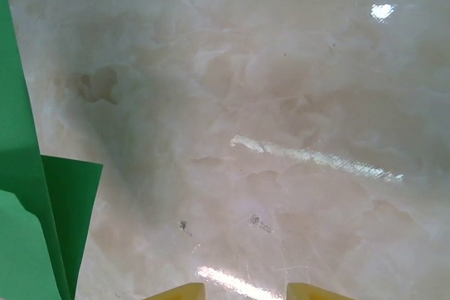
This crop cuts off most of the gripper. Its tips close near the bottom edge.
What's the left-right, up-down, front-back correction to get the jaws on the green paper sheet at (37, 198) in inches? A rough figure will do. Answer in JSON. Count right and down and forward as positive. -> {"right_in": -4, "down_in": 0, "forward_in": 2}
